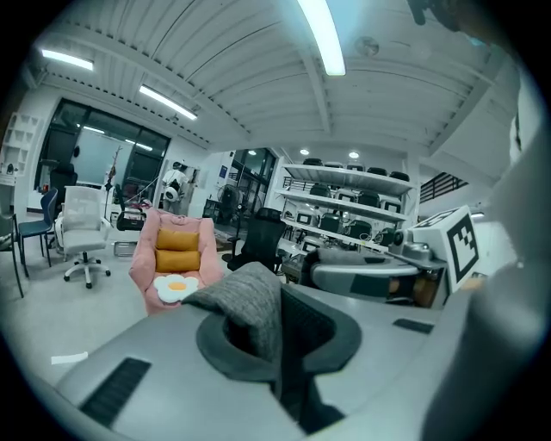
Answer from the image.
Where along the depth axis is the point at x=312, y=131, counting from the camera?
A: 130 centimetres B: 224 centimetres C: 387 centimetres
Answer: B
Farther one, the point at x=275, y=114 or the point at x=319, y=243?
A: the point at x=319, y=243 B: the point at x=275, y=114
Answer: B
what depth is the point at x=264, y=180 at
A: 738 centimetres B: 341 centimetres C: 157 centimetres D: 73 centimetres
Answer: A
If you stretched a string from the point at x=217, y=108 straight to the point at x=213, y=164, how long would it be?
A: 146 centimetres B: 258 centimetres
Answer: B
